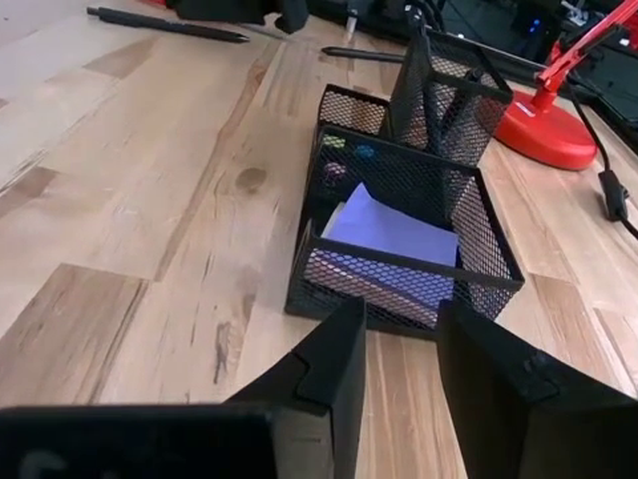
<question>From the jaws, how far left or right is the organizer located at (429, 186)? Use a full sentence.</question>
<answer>With respect to the gripper tips, the lateral displacement of the organizer located at (429, 186) is 31 millimeters to the right.</answer>
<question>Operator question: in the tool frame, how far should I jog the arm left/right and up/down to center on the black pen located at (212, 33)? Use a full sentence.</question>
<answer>The alignment correction needed for the black pen located at (212, 33) in the tool frame is 169 millimeters to the left and 99 millimeters up.</answer>
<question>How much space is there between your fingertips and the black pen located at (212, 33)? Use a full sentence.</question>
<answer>The gap between the jaw tips and the black pen located at (212, 33) is about 437 millimeters.</answer>
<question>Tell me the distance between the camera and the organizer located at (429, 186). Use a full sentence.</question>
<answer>The z-distance from the camera to the organizer located at (429, 186) is 285 millimeters.</answer>
